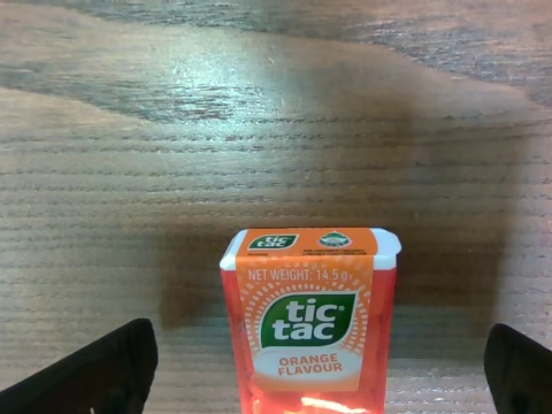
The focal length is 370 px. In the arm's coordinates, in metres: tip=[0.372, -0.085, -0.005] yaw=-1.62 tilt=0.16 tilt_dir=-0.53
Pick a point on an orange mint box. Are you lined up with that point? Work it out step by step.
Orange mint box: at (309, 276)
Spot straight below the gripper: (313, 346)
Offset right in the image ~ 0.000 m
Offset up in the image ~ 0.025 m
Image right, in the arm's axes = (cos(yaw), sin(yaw)) = (cos(-1.62), sin(-1.62)) = (-0.049, -0.999)
Image up, in the arm's axes = (-sin(yaw), cos(yaw)) = (0.999, -0.049)
Move = offset right * image right + offset up * image up = 0.000 * (-0.049, -0.999) + 0.025 * (0.999, -0.049) = (0.025, -0.001) m
Target = tip + move = (0.372, -0.085) + (0.025, -0.001) = (0.397, -0.086) m
Length of the move = sqrt(0.025**2 + (-0.001)**2) = 0.025 m
Lined up (within 0.02 m)? 0.025 >= 0.02, so no
